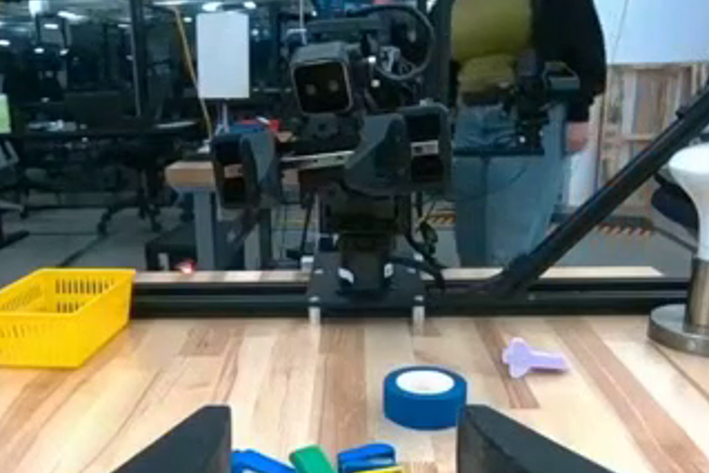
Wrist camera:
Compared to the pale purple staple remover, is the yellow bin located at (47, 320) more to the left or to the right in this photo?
left

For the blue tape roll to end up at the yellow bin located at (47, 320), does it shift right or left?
left

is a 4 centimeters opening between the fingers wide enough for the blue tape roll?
nope

